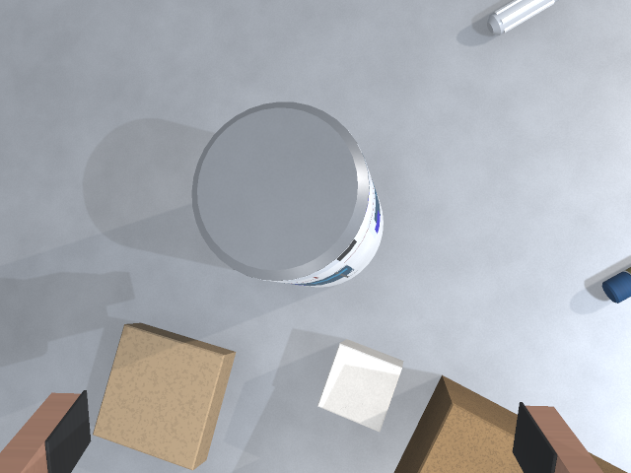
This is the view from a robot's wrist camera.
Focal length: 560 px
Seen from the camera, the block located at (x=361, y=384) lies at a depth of 28.2 cm.
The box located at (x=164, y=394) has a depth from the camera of 31.2 cm.
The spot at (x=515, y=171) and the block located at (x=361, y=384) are 14.6 cm apart.
